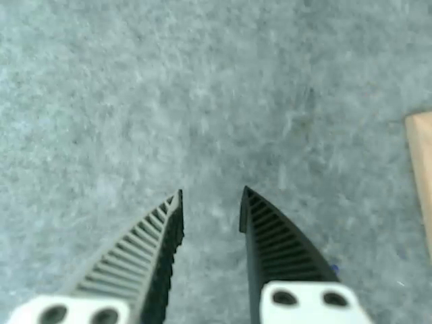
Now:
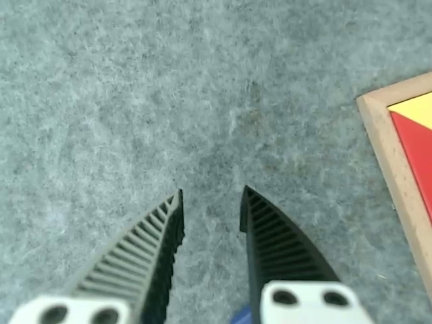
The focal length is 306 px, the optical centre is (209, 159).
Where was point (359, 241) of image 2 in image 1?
[386, 249]
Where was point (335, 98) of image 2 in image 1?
[384, 113]
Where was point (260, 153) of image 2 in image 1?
[308, 156]
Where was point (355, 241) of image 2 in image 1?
[382, 249]
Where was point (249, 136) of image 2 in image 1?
[299, 138]
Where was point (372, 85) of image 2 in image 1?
[421, 107]
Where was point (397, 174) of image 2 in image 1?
out of view
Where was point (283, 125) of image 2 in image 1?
[332, 133]
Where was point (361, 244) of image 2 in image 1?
[387, 252]
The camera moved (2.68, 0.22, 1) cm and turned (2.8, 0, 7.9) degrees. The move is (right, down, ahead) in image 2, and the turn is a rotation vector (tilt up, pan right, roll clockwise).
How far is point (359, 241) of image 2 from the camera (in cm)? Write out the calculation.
Same point in image 1: (386, 249)
Lens distortion: small
With the camera's turn undone = (386, 249) rotated by (-2.8, 0, -7.9) degrees = (400, 240)
Parallax in x = 400 - 359 = 41 px
Pixels from centre = 400 - 209 = 191 px
Depth = (focal length · move right - pixels from centre · move ahead) / parallax = (306 · 2.68 - 191 · 1) / 41 = (820.08 - 191) / 41 = 629.08 / 41 = 15.3 cm
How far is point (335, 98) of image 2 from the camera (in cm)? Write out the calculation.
Same point in image 1: (384, 113)
Lens distortion: small
With the camera's turn undone = (384, 113) rotated by (-2.8, 0, -7.9) degrees = (376, 105)
Parallax in x = 376 - 335 = 41 px
Pixels from centre = 376 - 209 = 167 px
Depth = (focal length · move right - pixels from centre · move ahead) / parallax = (306 · 2.68 - 167 · 1) / 41 = (820.08 - 167) / 41 = 653.08 / 41 = 15.9 cm
